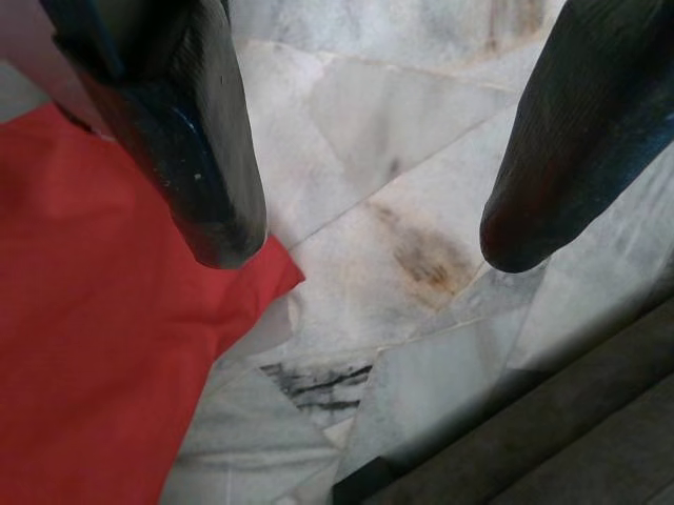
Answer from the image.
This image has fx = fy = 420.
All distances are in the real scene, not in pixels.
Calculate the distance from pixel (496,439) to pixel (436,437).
approx. 6.4 inches
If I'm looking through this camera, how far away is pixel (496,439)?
approx. 29.7 inches
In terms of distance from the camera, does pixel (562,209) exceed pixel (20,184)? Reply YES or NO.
NO
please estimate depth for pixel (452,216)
approx. 27.9 inches
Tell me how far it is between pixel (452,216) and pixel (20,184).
approx. 23.1 inches
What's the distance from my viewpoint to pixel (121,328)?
approx. 13.8 inches
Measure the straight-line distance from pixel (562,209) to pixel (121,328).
approx. 14.3 inches
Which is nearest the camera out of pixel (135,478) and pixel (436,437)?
pixel (135,478)
